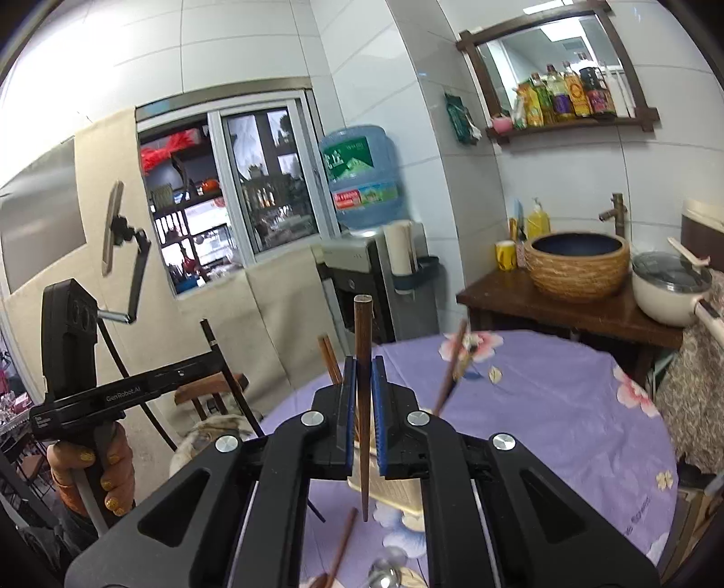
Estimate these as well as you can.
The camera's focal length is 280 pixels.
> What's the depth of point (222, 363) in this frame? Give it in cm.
Somewhere near 20.4 centimeters.
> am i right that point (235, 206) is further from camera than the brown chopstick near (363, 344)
Yes.
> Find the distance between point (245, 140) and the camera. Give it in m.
Maybe 1.005 meters.
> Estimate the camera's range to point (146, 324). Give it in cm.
Roughly 81.0 centimeters from the viewpoint.
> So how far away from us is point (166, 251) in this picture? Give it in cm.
Close to 95.8 centimeters.
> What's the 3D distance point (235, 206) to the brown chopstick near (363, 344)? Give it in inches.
About 41.8 inches apart.
